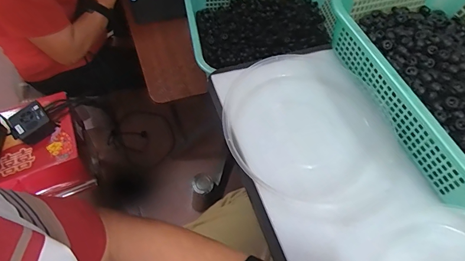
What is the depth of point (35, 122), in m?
0.776
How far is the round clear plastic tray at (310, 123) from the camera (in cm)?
50.4
